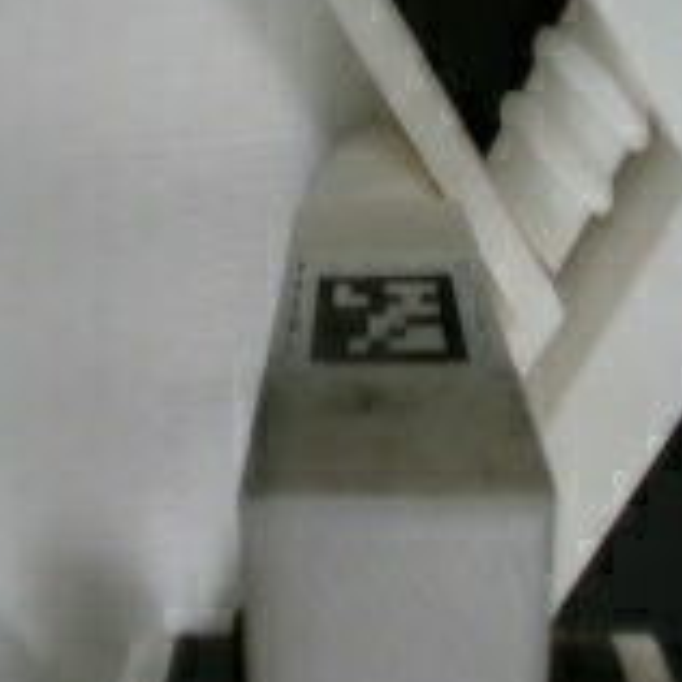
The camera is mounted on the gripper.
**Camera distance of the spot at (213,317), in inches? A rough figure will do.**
The camera is 6 inches from the spot at (213,317).

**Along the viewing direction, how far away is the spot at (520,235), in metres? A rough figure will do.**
It's roughly 0.13 metres from the lens.

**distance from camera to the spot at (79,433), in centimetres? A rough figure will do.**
It's roughly 17 centimetres from the lens.

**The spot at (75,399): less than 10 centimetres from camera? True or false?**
False.

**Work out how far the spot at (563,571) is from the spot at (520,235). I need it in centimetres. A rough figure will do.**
Around 4 centimetres.

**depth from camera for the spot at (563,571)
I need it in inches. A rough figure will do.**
I'd estimate 6 inches.

